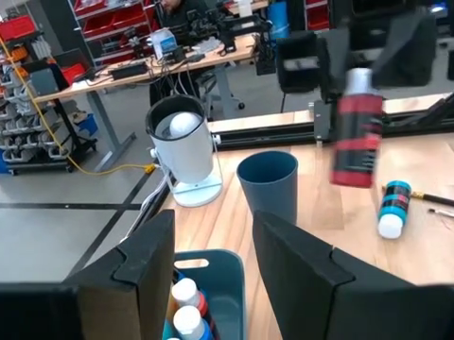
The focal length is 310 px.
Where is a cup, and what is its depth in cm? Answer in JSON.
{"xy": [266, 171], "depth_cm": 46.9}
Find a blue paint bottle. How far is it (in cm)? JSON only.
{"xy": [396, 198], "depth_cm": 43.5}
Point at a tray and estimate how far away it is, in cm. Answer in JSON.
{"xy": [218, 278], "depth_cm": 39.6}
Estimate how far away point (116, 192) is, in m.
2.417
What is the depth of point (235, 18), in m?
2.024
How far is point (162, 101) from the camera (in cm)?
54.7
